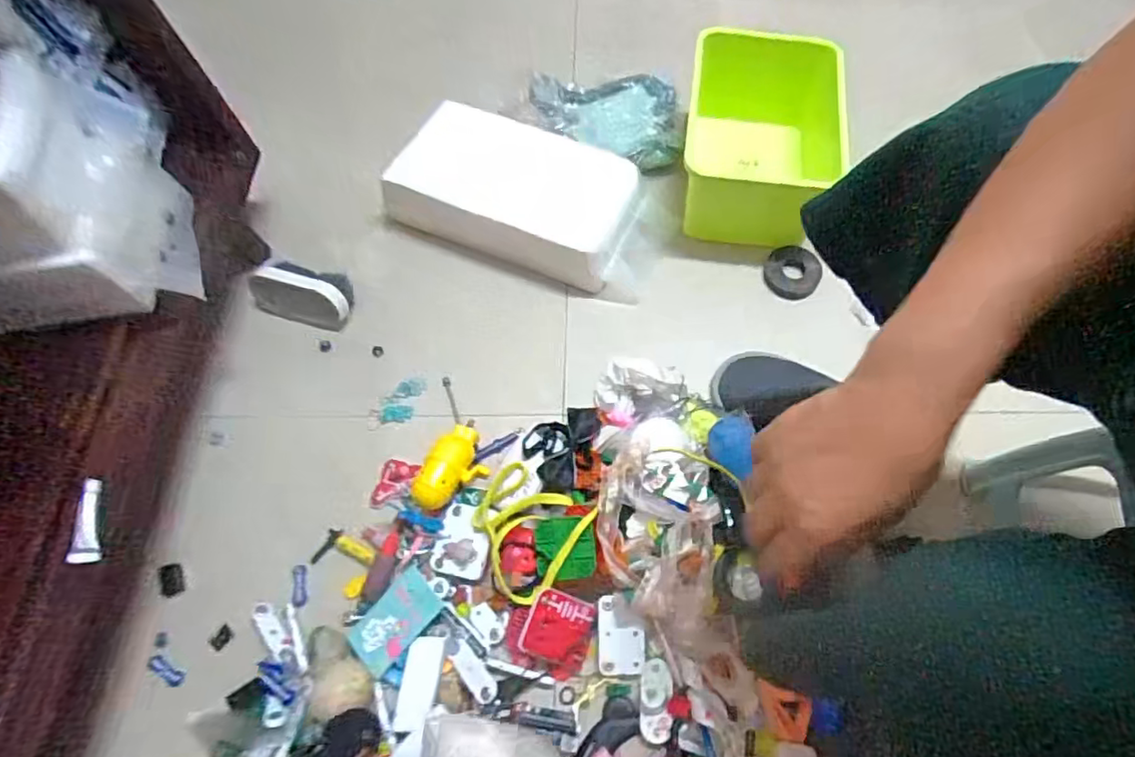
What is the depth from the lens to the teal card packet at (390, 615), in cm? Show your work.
Edge pixels: (429, 581), (359, 660)
Real size across the line of sight ≈ 10.7 cm
Apparent size = √((429 − 359)² + (660 − 581)²) = 106 px
Focal length ≈ 590 px
Depth = focal length × real size / apparent size = 590 × 10.7 / 106 = 59.6 cm
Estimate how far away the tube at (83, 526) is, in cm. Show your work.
Edge pixels: (86, 479), (86, 564)
Real size across the line of sight ≈ 8.0 cm
Apparent size = 564 − 479 = 85 px
Depth = focal length × real size / apparent size = 590 × 8.0 / 85 = 55.5 cm
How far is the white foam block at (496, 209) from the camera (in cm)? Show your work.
Edge pixels: (400, 151), (627, 234)
Real size across the line of sight ≈ 33.1 cm
Apparent size = √((627 − 400)² + (234 − 151)²) = 242 px
Depth = focal length × real size / apparent size = 590 × 33.1 / 242 = 80.7 cm
